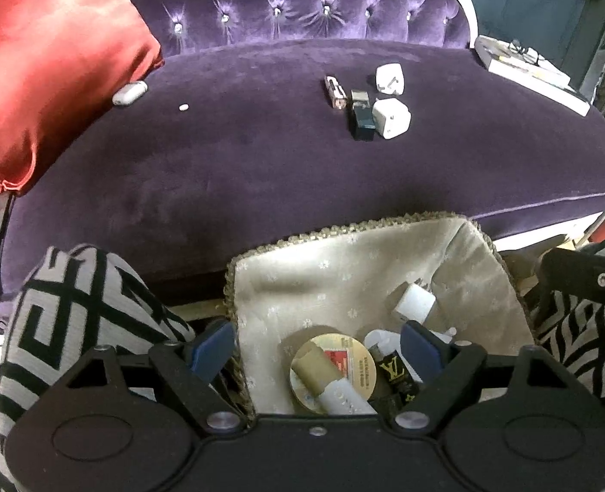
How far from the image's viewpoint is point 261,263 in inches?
9.79

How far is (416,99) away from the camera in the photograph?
0.39 m

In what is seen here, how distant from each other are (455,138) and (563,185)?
0.17 meters

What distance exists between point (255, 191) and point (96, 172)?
7.58 inches

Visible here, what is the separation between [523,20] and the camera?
92.5cm

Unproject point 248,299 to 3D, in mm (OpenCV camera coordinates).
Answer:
(-42, 40, 242)

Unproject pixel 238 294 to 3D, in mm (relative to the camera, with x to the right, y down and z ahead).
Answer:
(-47, 35, 231)

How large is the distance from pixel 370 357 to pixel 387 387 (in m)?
0.03

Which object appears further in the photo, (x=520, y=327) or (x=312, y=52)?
(x=312, y=52)

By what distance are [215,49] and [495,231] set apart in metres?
0.55

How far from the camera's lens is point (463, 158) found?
1.065 ft

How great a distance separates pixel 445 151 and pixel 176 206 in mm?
288

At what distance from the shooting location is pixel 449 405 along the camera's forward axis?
0.199 ft

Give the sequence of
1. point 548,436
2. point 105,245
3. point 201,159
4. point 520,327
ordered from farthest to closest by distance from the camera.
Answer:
point 201,159 → point 105,245 → point 520,327 → point 548,436

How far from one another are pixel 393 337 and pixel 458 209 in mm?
136

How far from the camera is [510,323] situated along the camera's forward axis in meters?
0.23

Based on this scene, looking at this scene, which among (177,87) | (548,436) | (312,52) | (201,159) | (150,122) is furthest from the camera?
(312,52)

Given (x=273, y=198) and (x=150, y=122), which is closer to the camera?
(x=273, y=198)

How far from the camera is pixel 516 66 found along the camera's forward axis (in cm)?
47.0

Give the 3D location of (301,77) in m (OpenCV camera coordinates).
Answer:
(-0.004, -0.239, 0.413)

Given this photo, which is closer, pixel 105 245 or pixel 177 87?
pixel 105 245

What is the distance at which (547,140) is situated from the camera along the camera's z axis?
0.37m

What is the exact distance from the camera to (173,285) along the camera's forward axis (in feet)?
0.80
